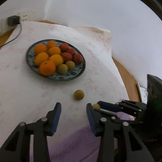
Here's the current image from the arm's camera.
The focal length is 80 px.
Q1. What distance separates the spot at <109, 50> from the white cloth at <7, 87>?
A1. The distance separating the spot at <109, 50> and the white cloth at <7, 87> is roughly 49.0 cm.

Q2. camera to the white cloth at <7, 87> distance pls
A2. The camera is separated from the white cloth at <7, 87> by 10.9 cm.

Q3. Depth estimate for the spot at <74, 115>, please.
A3. Relative to the camera, the spot at <74, 115> sits at a depth of 15.2 cm.

Q4. Tell me the distance from the viewpoint to the spot at <30, 87>.
A4. The range from the camera to the spot at <30, 87> is 13.7 cm.

